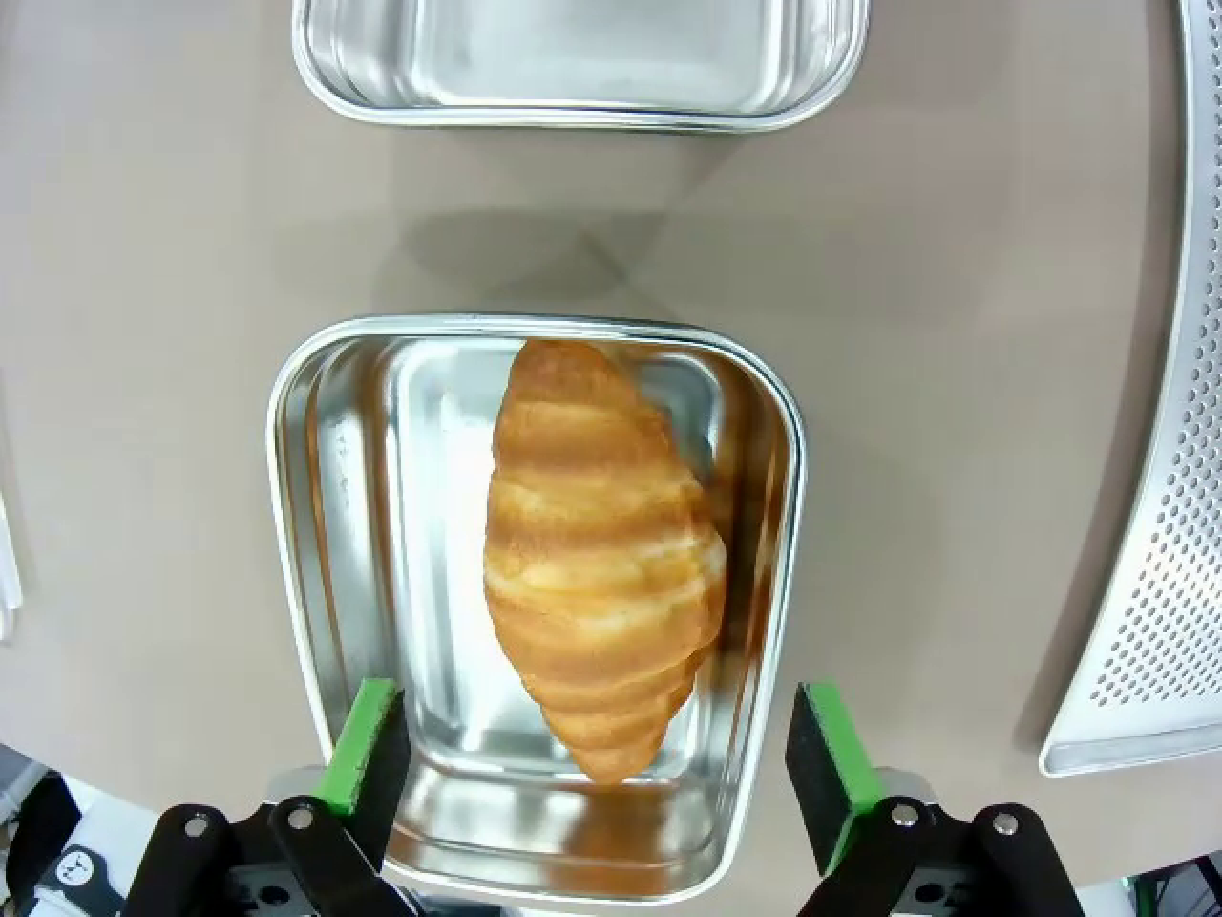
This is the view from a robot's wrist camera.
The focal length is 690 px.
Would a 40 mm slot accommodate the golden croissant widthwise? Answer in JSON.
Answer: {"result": false}
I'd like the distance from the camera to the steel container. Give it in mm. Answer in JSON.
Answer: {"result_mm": 166}
